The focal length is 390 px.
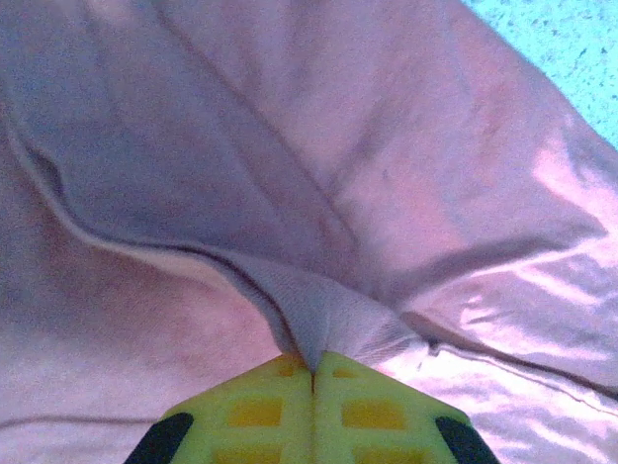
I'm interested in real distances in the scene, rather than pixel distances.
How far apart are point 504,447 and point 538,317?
0.091 m

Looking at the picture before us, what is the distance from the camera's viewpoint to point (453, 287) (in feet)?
0.603

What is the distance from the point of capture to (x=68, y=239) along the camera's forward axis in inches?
4.31

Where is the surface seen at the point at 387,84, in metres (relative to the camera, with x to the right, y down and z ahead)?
(0.030, -0.056, 0.147)

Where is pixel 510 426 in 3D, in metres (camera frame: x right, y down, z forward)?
(0.129, 0.125, 0.244)

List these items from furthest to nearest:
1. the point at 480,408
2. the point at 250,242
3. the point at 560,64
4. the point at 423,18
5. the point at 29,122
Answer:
the point at 480,408 > the point at 560,64 > the point at 423,18 > the point at 250,242 > the point at 29,122

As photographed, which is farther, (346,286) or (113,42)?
(346,286)

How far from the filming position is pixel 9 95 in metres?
0.099

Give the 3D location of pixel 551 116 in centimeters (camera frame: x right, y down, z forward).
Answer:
(12.6, -6.0, 19.9)

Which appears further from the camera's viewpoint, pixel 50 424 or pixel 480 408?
pixel 480 408

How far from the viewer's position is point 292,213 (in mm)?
142

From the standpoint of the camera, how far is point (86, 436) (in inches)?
4.58

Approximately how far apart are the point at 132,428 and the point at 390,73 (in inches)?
6.05

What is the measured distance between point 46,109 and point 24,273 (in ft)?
0.150

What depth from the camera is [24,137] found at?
0.102m

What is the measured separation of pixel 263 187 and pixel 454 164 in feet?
0.312

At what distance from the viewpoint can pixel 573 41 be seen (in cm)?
20.0

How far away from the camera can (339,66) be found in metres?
0.137

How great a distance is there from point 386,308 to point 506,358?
110 millimetres

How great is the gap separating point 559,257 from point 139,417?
0.222 metres

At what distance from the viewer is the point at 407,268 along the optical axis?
0.169m

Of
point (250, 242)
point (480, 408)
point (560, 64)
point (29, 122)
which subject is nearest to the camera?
point (29, 122)

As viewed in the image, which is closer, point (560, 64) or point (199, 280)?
point (199, 280)
